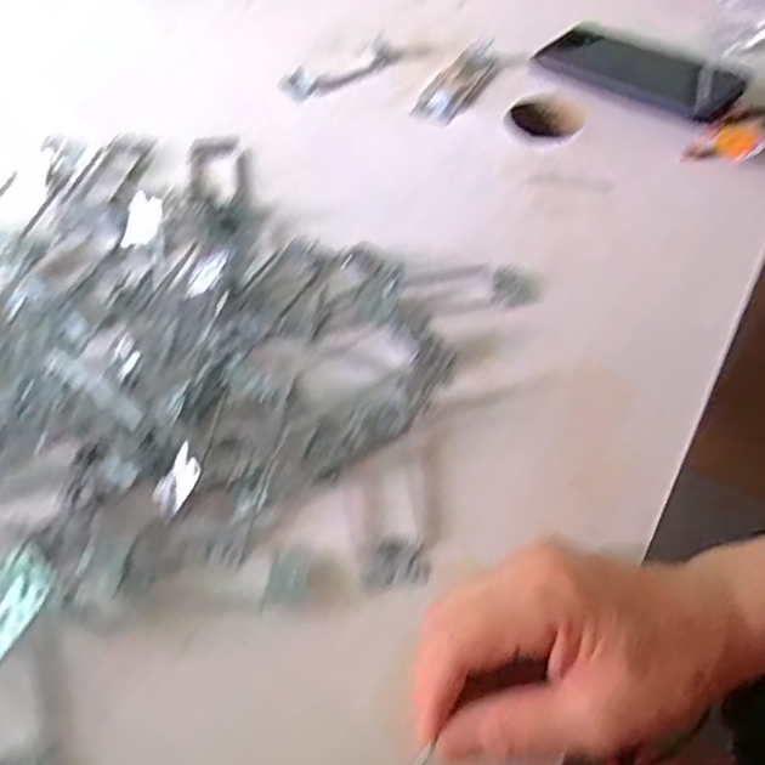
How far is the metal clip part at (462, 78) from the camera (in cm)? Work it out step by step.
Edges: (413, 114), (491, 47)
Actual span ≈ 8.7 cm
Apparent span = √((491 − 413)² + (114 − 47)²) = 103 px
Focal length ≈ 710 px
Depth = focal length × actual span / apparent span = 710 × 8.7 / 103 = 60.0 cm
